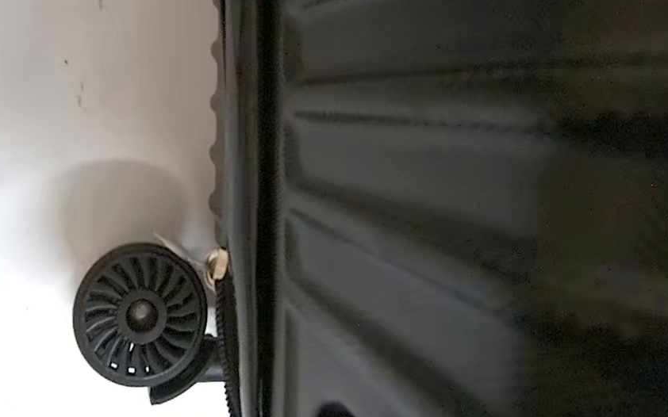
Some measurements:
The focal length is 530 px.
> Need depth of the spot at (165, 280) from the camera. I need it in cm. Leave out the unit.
21
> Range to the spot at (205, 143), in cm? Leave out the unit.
23
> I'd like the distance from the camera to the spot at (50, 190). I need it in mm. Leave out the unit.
208
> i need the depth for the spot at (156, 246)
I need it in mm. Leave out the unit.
209
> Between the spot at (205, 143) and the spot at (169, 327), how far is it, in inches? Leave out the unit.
3
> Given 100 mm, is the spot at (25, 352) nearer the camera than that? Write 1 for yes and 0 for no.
0
